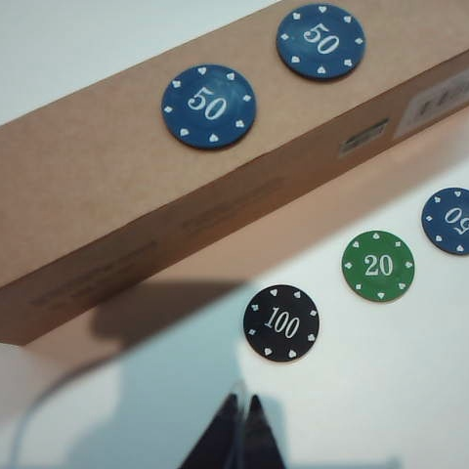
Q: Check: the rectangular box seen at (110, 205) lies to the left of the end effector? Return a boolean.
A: True
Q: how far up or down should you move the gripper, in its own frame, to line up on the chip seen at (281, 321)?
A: It's 6.9 cm down.
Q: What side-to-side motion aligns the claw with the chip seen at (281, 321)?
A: About 0.7 cm right, I think.
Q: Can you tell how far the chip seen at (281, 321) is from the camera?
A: Around 22.7 cm.
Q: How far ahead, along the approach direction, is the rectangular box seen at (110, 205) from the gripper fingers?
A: I'd say 9.1 cm.
